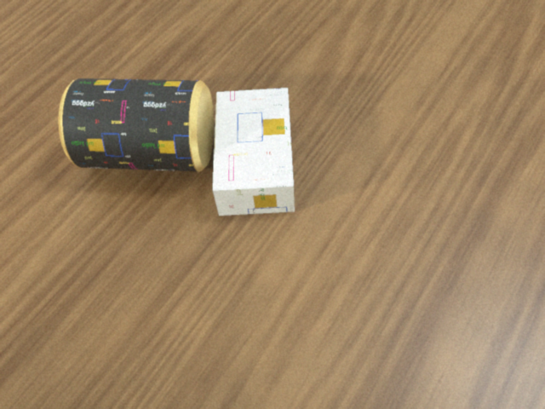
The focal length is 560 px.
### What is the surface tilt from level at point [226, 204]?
Roughly 90 degrees.

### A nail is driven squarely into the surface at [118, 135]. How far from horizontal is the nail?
Roughly 36 degrees.

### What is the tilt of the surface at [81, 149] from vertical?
Roughly 16 degrees.

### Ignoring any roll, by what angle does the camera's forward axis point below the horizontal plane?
Roughly 56 degrees.

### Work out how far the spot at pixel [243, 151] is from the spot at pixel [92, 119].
Roughly 119 mm.

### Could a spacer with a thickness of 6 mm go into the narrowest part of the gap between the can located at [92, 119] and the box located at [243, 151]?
No.

